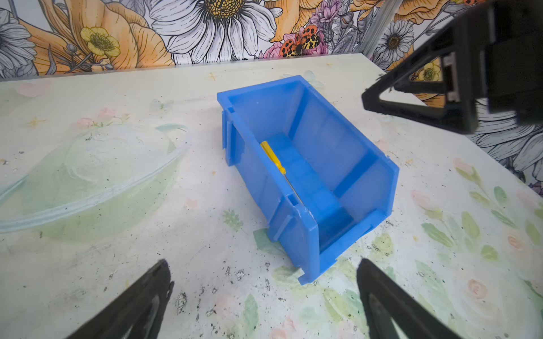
Estimate the bin seen at [331, 138]'s real width, not how big it looks in the image. -> 0.247 m
please estimate depth for the bin seen at [331, 138] -> 0.303 m
